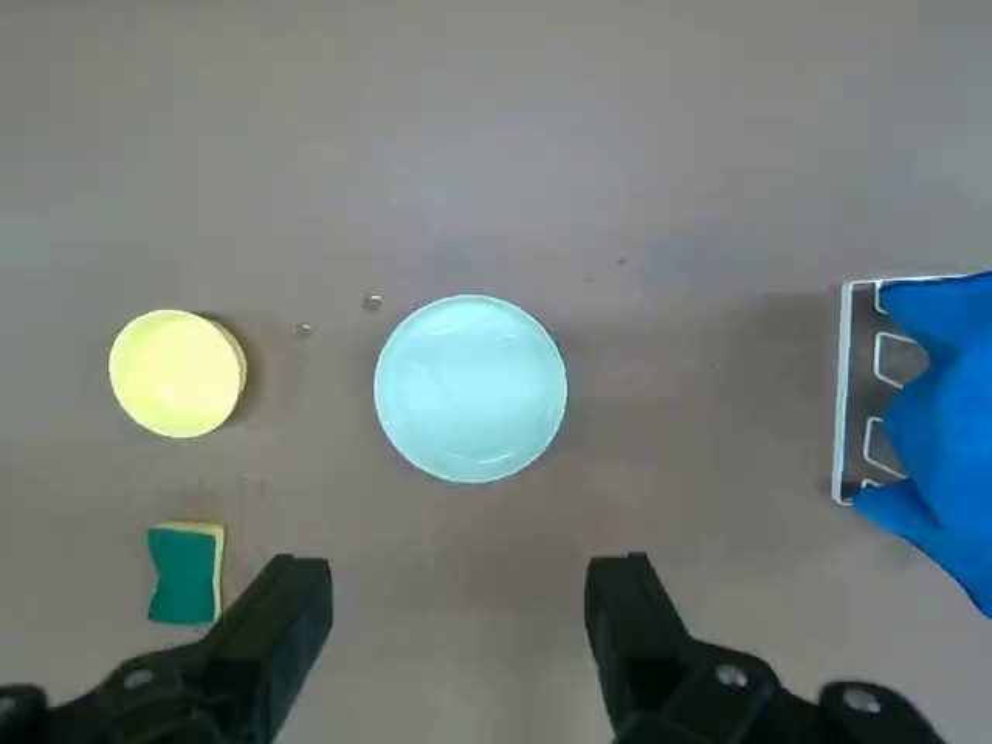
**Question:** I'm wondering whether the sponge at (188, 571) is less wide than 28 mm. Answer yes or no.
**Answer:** no

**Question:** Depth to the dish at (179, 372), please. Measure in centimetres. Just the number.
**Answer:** 58.3

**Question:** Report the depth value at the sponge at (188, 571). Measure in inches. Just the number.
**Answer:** 24.3

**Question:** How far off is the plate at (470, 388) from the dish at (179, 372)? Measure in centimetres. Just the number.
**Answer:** 28.5

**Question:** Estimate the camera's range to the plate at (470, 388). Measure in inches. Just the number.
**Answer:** 23.3

